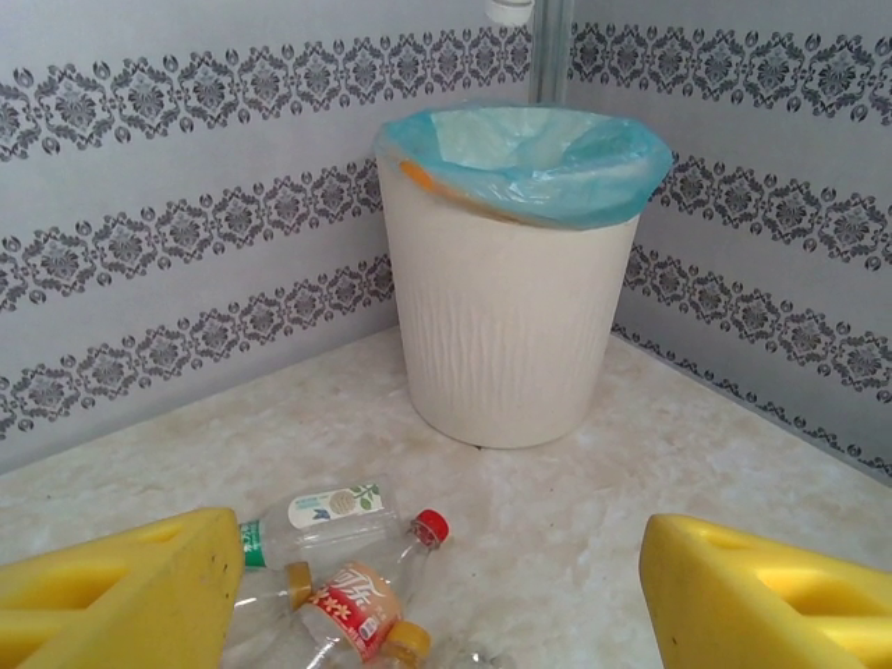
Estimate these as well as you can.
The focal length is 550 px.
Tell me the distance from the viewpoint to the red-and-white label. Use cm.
38.4 centimetres, roughly.
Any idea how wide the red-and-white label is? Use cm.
Roughly 5.4 centimetres.
